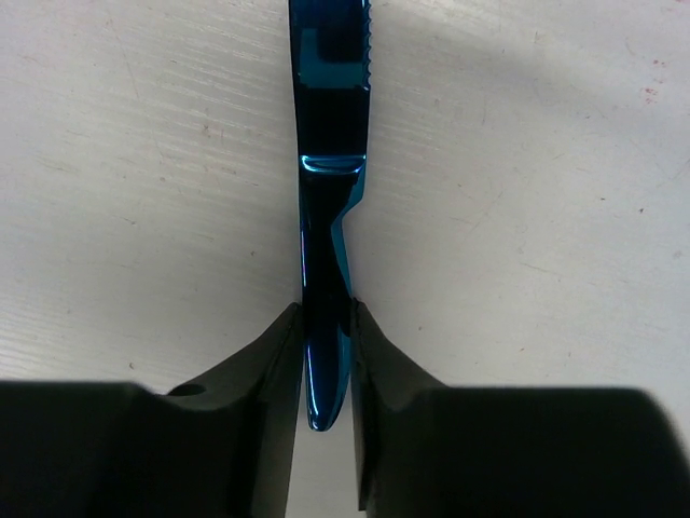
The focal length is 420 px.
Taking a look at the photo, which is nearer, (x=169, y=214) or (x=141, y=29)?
(x=141, y=29)

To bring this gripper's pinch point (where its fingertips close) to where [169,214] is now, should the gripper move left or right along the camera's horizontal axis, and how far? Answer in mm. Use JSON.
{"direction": "left", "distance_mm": 44}

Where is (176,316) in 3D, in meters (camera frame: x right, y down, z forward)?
(-0.056, 0.017, 0.140)

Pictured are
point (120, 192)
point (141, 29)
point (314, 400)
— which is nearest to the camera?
point (141, 29)

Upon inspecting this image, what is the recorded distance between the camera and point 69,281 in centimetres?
13.2

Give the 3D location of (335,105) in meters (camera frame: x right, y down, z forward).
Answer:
(-0.002, -0.039, 0.102)

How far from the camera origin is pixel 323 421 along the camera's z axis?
6.25 inches

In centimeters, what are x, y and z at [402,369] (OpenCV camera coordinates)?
(1.2, 2.1, 8.7)

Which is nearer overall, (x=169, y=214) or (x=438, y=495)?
(x=438, y=495)

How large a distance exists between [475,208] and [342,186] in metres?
0.040

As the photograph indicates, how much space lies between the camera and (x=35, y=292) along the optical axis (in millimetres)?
134

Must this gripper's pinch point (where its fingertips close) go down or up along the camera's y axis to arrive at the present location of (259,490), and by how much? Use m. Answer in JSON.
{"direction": "down", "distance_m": 0.030}

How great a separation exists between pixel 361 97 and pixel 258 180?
1.40 inches

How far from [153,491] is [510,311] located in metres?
0.122

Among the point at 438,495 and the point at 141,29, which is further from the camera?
the point at 141,29

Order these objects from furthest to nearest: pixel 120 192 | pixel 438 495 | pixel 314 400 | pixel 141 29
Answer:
pixel 314 400 → pixel 120 192 → pixel 141 29 → pixel 438 495

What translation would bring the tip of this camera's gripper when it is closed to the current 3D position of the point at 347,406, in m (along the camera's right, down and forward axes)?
(0.007, 0.038, 0.013)

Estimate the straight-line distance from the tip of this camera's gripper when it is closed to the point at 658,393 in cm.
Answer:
13.4

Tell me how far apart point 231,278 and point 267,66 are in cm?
6.3

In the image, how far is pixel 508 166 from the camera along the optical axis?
0.377 feet

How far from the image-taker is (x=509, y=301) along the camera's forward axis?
0.456ft

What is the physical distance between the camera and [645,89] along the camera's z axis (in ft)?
0.343

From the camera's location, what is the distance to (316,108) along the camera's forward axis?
10.2 cm

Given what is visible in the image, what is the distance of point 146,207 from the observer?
119mm

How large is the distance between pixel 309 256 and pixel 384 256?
0.023m

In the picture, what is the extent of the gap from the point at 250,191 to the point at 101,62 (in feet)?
0.151

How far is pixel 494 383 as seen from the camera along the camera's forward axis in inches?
6.26
